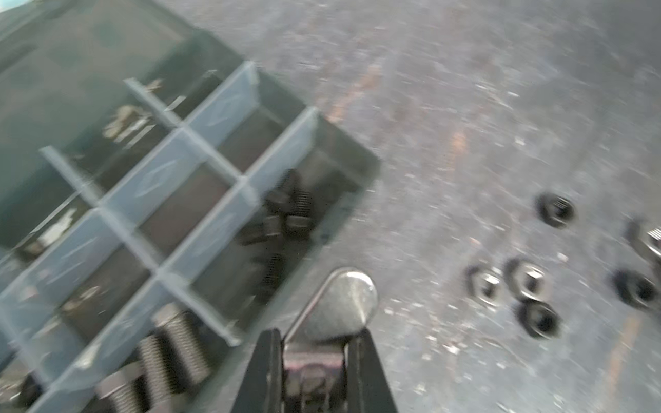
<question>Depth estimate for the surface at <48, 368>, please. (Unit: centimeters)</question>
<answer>19.9 centimeters, roughly.</answer>
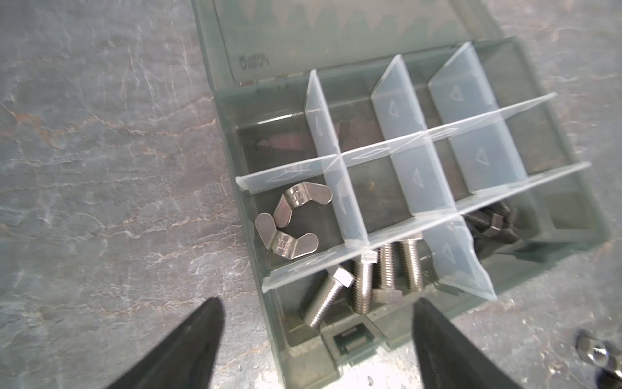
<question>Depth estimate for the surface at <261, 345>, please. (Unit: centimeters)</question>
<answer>17.5 centimeters, roughly.</answer>
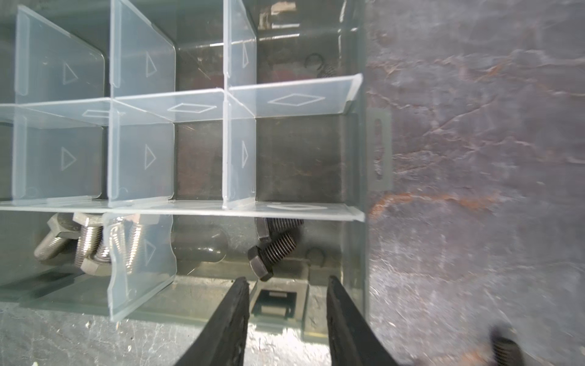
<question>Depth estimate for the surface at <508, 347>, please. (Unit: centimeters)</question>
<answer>13.1 centimeters, roughly.</answer>
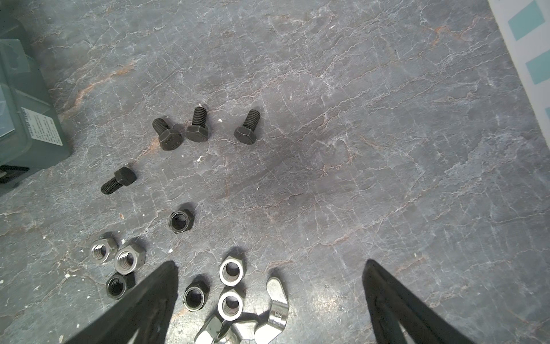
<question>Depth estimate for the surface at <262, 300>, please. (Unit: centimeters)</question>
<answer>19.1 centimeters, roughly.</answer>
